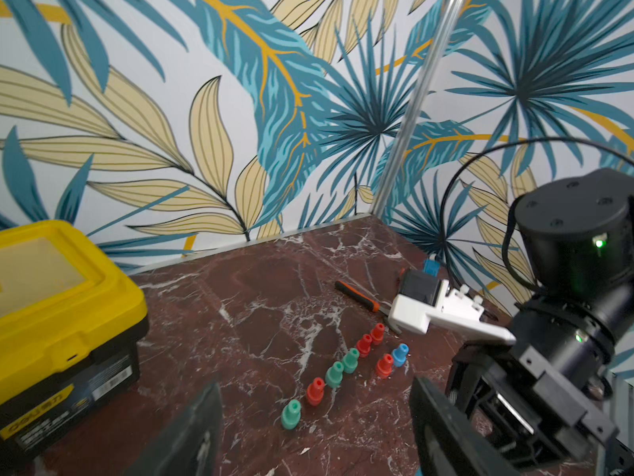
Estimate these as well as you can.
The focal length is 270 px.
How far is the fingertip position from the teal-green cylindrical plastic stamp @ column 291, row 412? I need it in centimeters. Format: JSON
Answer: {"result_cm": 31.5}
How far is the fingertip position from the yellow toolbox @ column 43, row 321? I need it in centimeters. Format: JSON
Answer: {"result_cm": 27.4}
